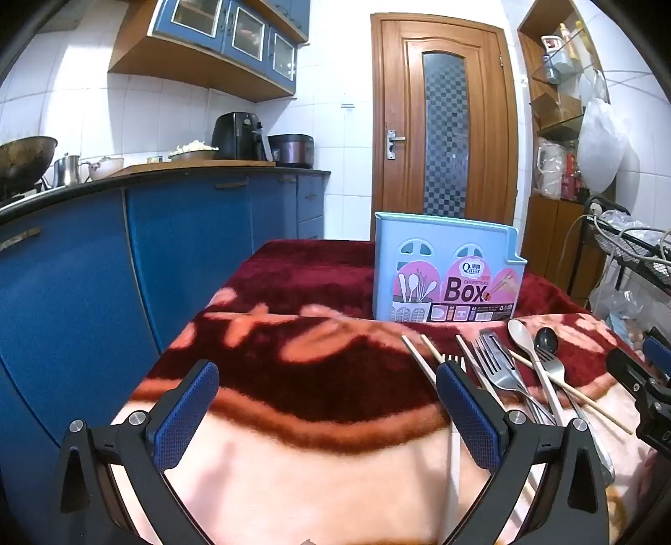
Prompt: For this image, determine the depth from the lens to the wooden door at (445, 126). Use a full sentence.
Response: The range from the camera to the wooden door at (445, 126) is 115.1 centimetres.

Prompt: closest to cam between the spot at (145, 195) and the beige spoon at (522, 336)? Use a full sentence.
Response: The spot at (145, 195) and the beige spoon at (522, 336) differ in depth, and the closer of them is the beige spoon at (522, 336).

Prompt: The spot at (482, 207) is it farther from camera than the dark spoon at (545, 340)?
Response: yes

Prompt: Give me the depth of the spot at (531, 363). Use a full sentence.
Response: The spot at (531, 363) is at a depth of 17.5 centimetres.

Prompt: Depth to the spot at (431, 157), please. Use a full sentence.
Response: The distance between the lens and the spot at (431, 157) is 124.9 centimetres.

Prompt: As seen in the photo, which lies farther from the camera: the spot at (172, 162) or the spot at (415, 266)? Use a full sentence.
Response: Given the spot at (172, 162) and the spot at (415, 266), the farther one from the lens is the spot at (172, 162).

